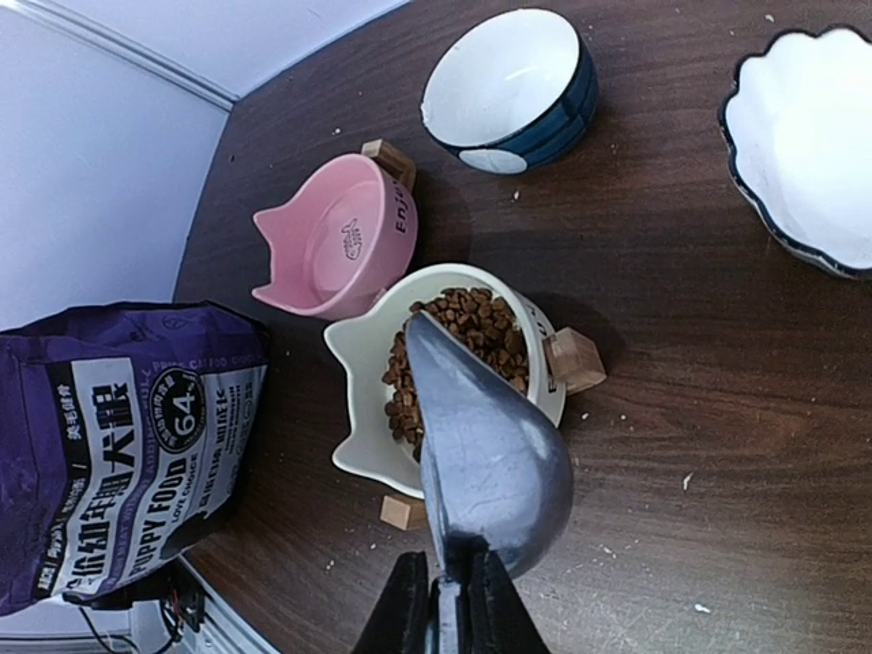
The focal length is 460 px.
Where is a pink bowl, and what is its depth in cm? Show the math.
Position in the image: (341, 241)
Edges: (259, 299), (409, 192)
Size in the image = sqrt((409 - 259)**2 + (299 - 192)**2) = 184 px
True size ~ 13.4 cm
Distance = focal length * true size / size in the image = 460 * 13.4 / 184 = 33.5 cm
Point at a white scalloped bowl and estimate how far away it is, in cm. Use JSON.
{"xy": [797, 108], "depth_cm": 17.9}
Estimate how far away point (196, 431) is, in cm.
30.1
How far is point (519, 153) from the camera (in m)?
0.248
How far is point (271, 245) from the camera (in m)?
0.362
